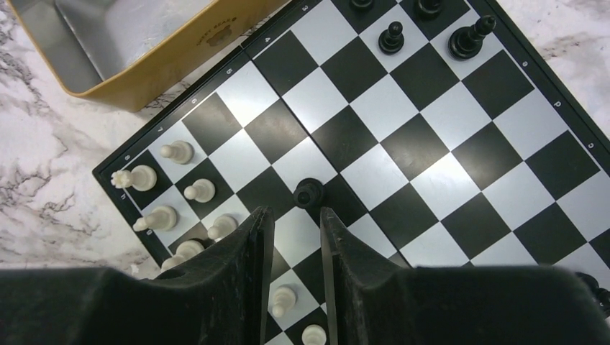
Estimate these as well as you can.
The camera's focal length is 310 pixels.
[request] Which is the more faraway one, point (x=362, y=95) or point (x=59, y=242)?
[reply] point (x=59, y=242)
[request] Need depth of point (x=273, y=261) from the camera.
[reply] 21.1 cm
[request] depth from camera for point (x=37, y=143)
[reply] 24.5 cm
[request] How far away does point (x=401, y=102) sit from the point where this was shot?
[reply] 19.8 cm
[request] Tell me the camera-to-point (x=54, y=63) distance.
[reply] 19.0 cm
